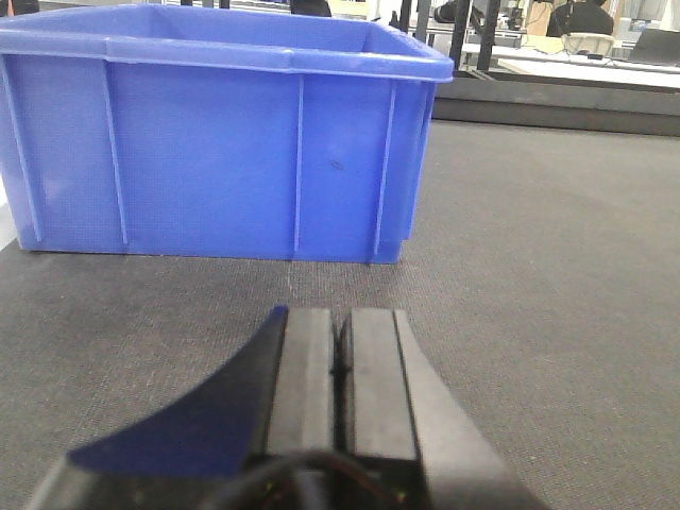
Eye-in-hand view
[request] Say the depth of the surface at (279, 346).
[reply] 10.2 centimetres.
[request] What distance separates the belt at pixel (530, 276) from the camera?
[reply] 45.8 centimetres.
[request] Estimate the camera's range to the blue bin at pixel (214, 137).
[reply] 39.0 centimetres.
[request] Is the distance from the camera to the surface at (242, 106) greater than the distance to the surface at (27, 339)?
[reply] Yep.
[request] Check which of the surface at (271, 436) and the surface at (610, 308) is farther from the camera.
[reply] The surface at (610, 308).
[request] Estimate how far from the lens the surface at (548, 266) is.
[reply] 48.0 centimetres.
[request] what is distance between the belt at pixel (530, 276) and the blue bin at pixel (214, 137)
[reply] 29.0 centimetres.
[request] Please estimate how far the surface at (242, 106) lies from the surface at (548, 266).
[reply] 30.6 centimetres.
